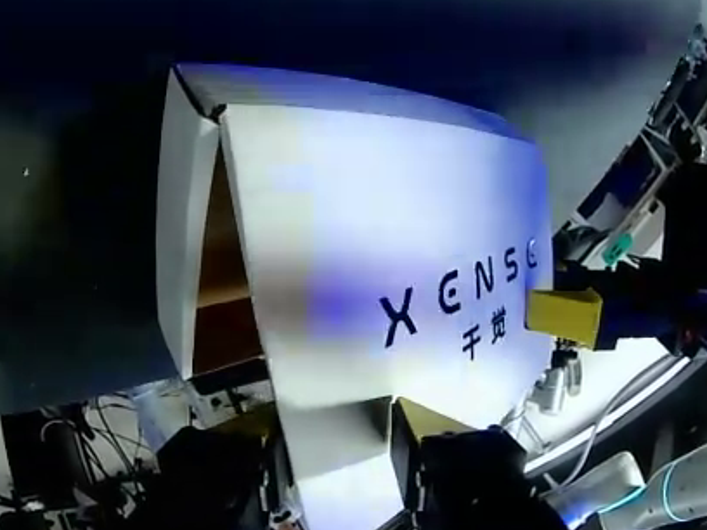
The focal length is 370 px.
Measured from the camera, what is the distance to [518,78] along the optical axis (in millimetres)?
201

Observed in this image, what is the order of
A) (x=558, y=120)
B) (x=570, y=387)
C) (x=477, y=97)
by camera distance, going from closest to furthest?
(x=477, y=97)
(x=558, y=120)
(x=570, y=387)

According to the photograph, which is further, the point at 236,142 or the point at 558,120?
the point at 558,120

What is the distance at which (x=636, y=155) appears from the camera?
3.10m

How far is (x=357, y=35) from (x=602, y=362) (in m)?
5.34

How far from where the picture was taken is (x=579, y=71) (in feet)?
0.77

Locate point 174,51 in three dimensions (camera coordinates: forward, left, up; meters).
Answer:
(0.091, 0.056, 0.068)

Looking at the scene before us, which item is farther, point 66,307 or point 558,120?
point 558,120

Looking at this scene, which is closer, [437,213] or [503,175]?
[437,213]

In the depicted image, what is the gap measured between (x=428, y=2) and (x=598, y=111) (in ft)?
1.05

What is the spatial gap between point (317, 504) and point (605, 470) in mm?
639

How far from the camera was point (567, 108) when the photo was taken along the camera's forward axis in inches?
10.70

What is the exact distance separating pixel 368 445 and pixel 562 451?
19.148 ft

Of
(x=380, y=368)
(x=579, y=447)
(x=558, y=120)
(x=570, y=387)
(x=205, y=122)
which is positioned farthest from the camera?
(x=579, y=447)

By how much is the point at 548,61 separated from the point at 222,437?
0.28 m

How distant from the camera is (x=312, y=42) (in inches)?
4.61

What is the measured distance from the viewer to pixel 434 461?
0.08 meters

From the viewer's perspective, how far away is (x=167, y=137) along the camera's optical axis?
96 millimetres

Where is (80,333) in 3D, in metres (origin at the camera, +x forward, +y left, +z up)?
(0.151, 0.143, -0.036)

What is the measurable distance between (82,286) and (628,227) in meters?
4.79

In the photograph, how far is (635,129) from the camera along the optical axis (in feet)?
1.58

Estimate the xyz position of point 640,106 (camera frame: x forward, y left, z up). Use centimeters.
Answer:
(41.5, -46.6, 25.6)

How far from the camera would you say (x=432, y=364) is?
0.450 ft
